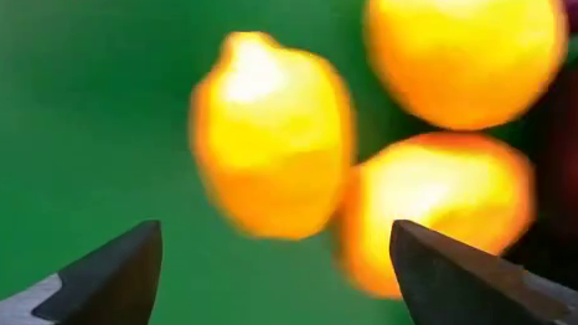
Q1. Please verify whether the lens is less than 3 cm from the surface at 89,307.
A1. no

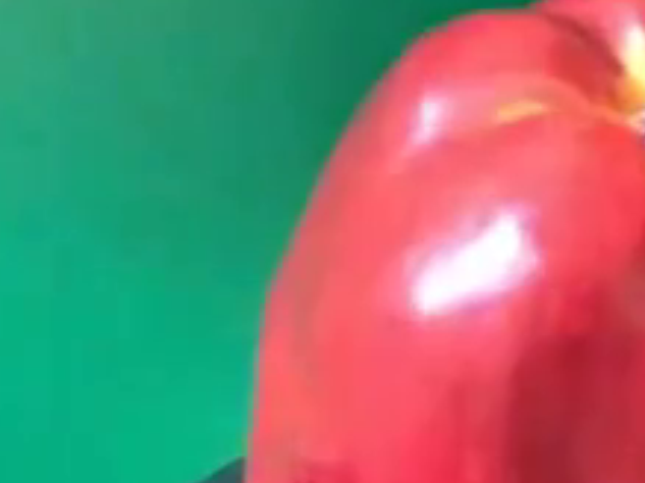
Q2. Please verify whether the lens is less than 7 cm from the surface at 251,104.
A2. no

